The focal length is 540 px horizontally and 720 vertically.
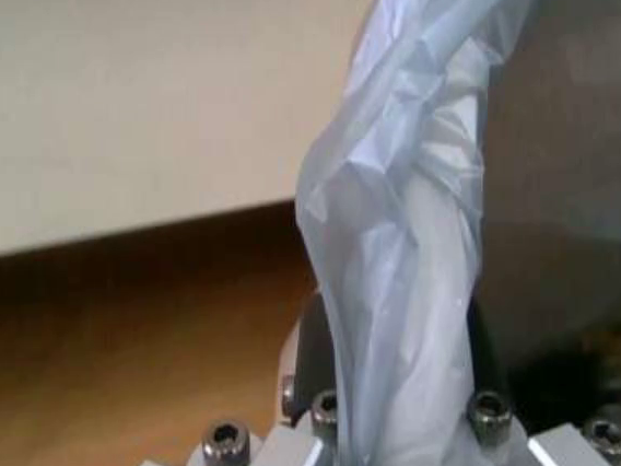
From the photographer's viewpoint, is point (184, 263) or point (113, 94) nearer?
point (113, 94)

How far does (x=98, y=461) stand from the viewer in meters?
0.479

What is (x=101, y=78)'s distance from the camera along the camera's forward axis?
269 millimetres

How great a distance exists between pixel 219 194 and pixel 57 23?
10.8 centimetres

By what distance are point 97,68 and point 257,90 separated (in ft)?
0.259

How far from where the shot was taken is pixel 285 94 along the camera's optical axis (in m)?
0.296

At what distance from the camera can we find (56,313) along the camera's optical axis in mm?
580

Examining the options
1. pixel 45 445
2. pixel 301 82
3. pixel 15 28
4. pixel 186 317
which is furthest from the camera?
pixel 186 317

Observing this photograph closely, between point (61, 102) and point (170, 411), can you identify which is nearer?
point (61, 102)

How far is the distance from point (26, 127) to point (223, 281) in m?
0.352

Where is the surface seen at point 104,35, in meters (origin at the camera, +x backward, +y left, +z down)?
(-0.259, 0.097, -0.069)

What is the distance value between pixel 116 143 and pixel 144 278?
343 millimetres

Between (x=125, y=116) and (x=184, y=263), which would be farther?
(x=184, y=263)

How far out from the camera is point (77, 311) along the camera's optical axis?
22.92 inches

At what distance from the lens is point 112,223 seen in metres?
0.314

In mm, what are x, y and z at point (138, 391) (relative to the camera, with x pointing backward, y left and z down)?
(-524, 168, 116)

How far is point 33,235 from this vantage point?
30.6cm

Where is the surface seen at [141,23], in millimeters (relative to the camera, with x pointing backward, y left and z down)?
(-260, 79, -74)

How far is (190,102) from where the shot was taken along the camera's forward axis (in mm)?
286

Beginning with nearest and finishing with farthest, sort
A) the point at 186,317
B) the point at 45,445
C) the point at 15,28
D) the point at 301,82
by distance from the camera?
1. the point at 15,28
2. the point at 301,82
3. the point at 45,445
4. the point at 186,317

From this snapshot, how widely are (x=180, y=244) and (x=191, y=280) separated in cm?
5.3

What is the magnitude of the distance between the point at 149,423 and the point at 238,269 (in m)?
0.174

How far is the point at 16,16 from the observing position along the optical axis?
24.6 centimetres
